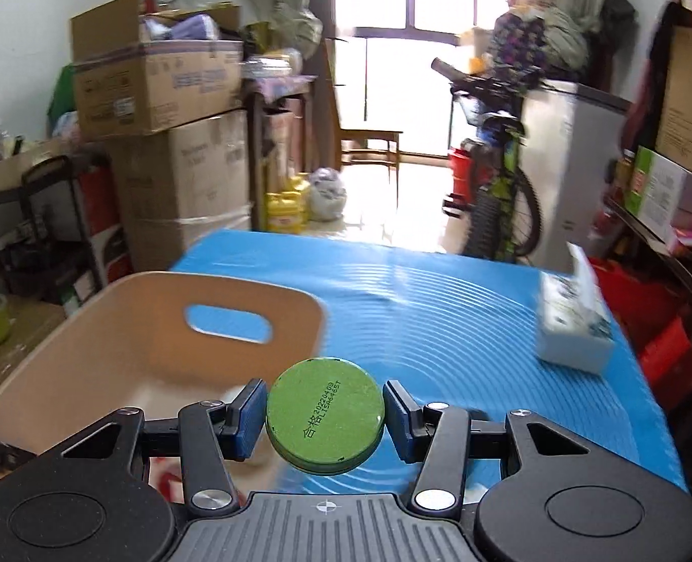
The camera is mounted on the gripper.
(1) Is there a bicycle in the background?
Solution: Yes
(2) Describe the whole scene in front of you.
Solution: My gripper is holding a round green lid or tin above a blue table, with a tan bin with a cut-out handle on the left and a tissue box on the right. Behind the table is a cluttered room with stacked cardboard boxes, a wooden chair, a bicycle and a bright window or glass door.
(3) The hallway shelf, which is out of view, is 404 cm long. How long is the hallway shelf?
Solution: The hallway shelf is 404 cm long.
(4) In terms of distance from the camera, does the surface at column 340, row 36 exceed the bin seen at column 125, row 341? Return a boolean.
Solution: true
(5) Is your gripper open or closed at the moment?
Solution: Partly open, around an object
(6) Is the surface at column 512, row 131 nearer to the camera than the surface at column 421, row 363, or the other way round?
Solution: The surface at column 421, row 363 sits closer.
(7) Can you tell how far the round green tin seen at column 325, row 415 is from the camera?
Solution: I'd estimate 111 mm.
